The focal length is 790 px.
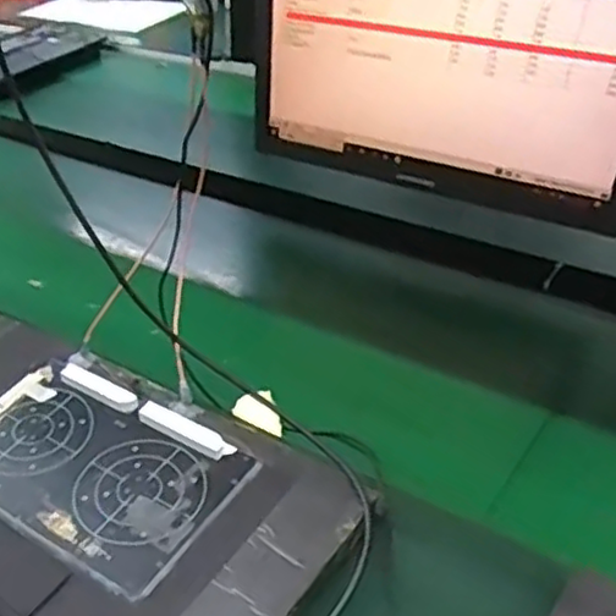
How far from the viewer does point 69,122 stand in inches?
49.04

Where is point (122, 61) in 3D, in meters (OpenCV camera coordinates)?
(-0.300, -0.388, 1.271)

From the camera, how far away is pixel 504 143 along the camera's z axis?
0.738 m

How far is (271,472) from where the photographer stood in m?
0.526

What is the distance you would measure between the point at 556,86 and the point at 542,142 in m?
0.047

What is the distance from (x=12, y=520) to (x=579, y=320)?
1.766ft

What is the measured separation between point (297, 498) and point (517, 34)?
16.17 inches

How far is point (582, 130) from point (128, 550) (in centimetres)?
49.2

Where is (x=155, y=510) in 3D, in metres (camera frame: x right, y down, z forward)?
(-0.099, 0.131, 0.494)

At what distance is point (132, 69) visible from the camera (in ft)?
4.252

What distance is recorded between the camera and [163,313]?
0.585 metres

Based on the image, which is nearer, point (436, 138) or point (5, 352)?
point (5, 352)

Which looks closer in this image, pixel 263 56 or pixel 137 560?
pixel 137 560

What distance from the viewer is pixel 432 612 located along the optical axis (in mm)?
475

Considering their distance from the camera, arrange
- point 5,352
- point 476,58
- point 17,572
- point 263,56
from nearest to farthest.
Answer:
point 17,572
point 5,352
point 476,58
point 263,56

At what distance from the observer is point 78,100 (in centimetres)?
123.9

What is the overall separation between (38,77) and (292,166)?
1.426 feet

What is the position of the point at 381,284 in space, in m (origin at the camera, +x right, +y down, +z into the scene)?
(0.069, -0.021, 0.846)

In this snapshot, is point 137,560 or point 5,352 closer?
point 137,560

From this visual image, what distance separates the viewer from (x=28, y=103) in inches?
46.07

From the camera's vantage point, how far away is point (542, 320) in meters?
0.789

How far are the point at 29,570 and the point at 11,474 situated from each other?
85 mm

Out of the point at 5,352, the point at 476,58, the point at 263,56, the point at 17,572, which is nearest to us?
the point at 17,572
